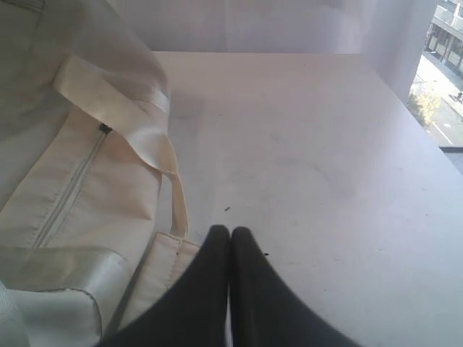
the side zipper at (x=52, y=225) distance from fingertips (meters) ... 0.173
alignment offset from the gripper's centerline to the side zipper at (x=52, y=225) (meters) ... 0.119 left and 0.056 down
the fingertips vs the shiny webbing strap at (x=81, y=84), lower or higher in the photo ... lower
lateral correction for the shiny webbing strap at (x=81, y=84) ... left
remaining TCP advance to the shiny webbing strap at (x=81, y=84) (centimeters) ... 24.4
